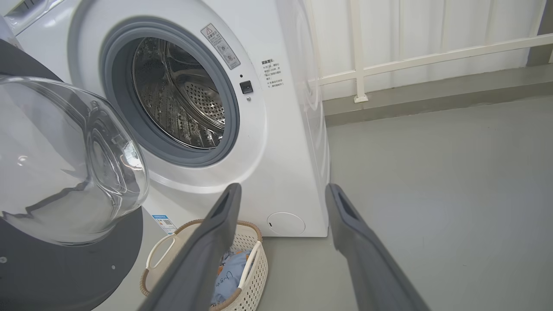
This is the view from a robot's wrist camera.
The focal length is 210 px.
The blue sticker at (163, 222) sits 27.8 inches from the camera.
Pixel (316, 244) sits 22.8 inches from the camera.
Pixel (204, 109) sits 29.8 inches from the camera.
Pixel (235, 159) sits 19.7 inches from the camera.
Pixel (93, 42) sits 15.9 inches from the camera.
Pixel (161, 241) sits 21.2 inches from the camera.
